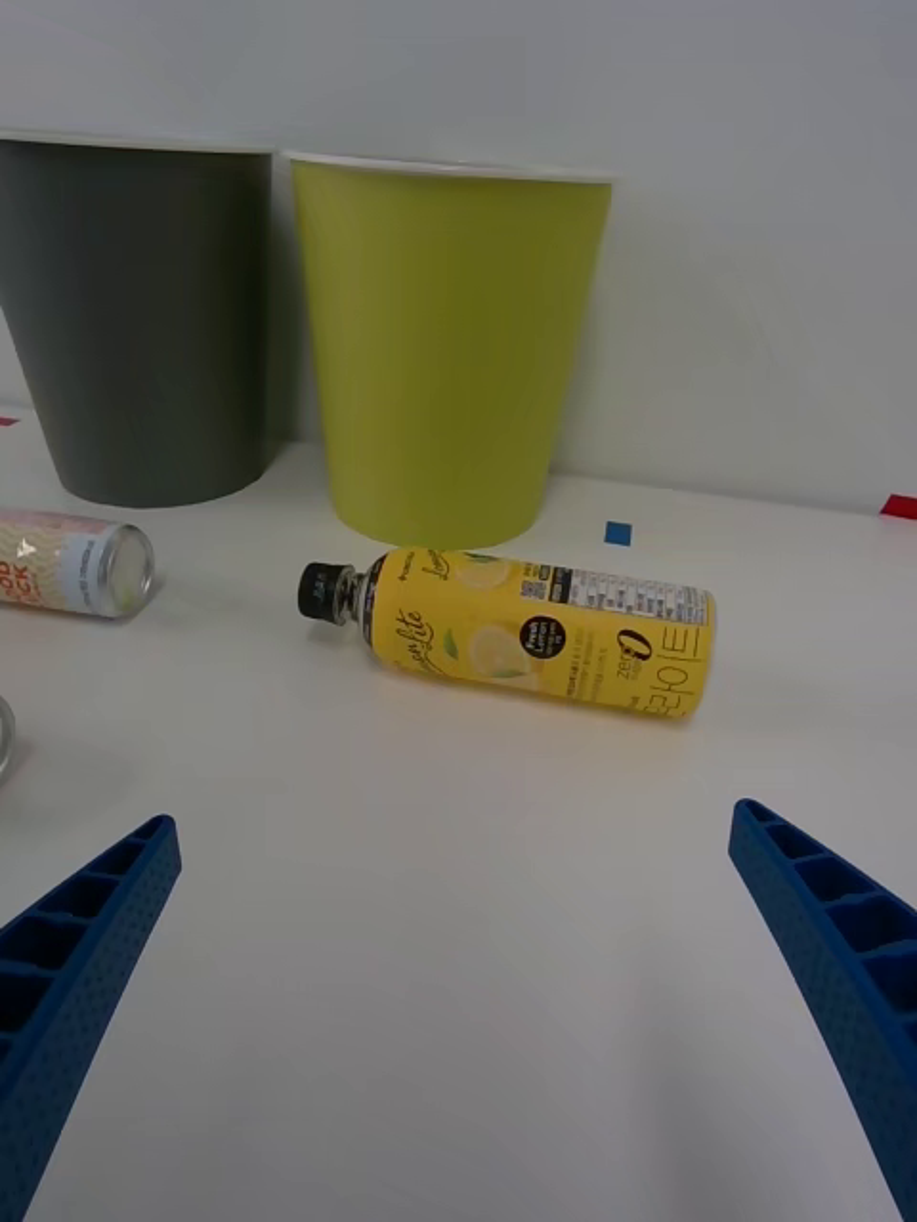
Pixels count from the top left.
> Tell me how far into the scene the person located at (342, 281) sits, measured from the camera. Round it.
I can't spot any person.
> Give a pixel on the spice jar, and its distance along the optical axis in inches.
This image doesn't seem to have a spice jar in it.
